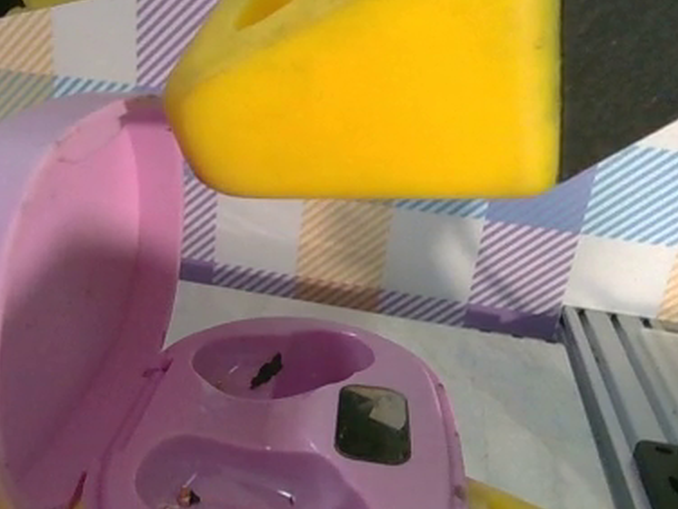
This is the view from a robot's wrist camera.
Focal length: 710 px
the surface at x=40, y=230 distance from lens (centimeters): 7
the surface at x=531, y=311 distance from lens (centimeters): 72
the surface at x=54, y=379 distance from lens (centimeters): 8
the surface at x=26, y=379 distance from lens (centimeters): 7
